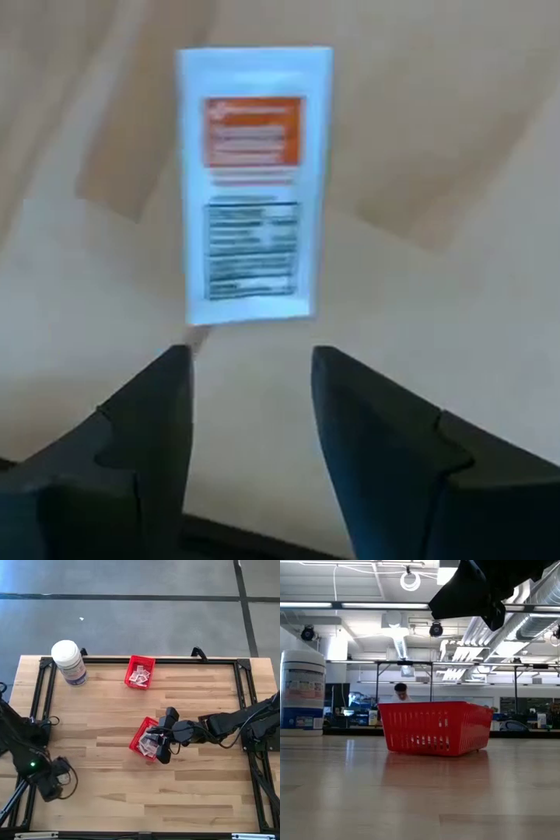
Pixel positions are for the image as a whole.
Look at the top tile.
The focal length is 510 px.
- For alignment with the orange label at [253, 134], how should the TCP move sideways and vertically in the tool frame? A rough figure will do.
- 0.00 metres left; 0.05 metres up
